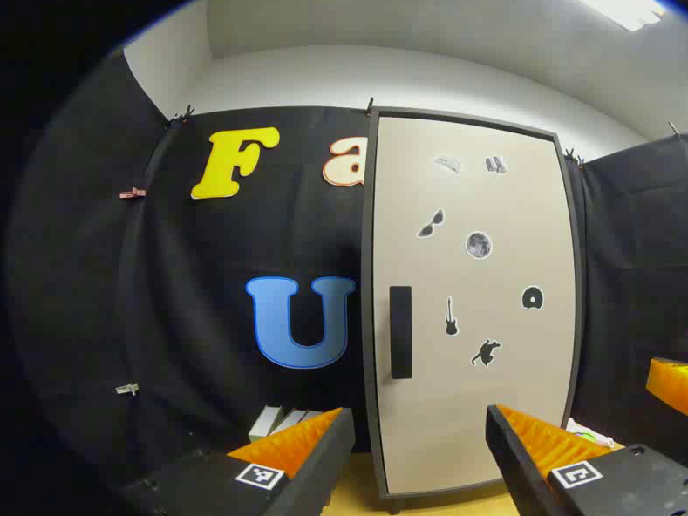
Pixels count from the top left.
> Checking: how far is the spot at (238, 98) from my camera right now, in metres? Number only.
0.94
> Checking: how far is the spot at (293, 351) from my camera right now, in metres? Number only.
0.64
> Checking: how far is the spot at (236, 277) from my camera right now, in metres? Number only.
0.67
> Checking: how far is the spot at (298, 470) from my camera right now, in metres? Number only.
0.07
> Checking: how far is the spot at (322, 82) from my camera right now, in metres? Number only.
0.91
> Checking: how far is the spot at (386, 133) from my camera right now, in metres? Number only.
0.31
